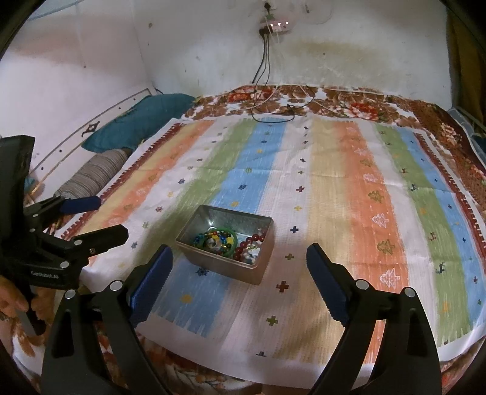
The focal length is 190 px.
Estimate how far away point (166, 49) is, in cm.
89.4
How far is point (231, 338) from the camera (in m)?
0.203
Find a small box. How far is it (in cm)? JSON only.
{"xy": [206, 217], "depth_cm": 35.5}
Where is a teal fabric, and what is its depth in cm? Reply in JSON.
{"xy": [144, 119], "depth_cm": 81.5}
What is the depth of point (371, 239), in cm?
28.4
